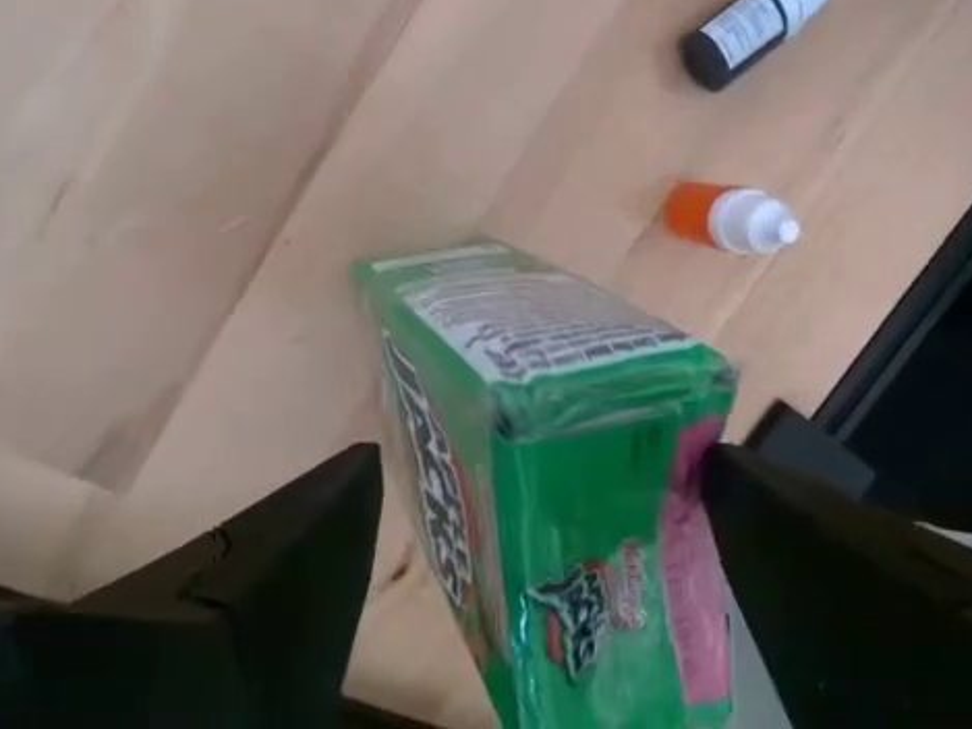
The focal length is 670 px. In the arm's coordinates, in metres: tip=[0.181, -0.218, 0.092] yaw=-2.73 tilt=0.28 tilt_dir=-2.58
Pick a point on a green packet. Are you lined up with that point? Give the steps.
Green packet: at (560, 400)
Where the gripper would land: (548, 479)
Offset right in the image ≈ -0.005 m
Offset up in the image ≈ 0.021 m
Image right, in the arm's axes = (cos(yaw), sin(yaw)) = (cos(-2.73), sin(-2.73)) = (-0.916, -0.400)
Image up, in the arm's axes = (-sin(yaw), cos(yaw)) = (0.400, -0.916)
Move = offset right × image right + offset up × image up = -0.005 × (-0.916, -0.400) + 0.021 × (0.400, -0.916) = (0.013, -0.017) m
Target = tip + move = (0.181, -0.218) + (0.013, -0.017) = (0.194, -0.235) m
Length of the move = √(0.013² + (-0.017)²) = 0.021 m
Lined up (within 0.02 m)? 0.021 ≥ 0.02, so no
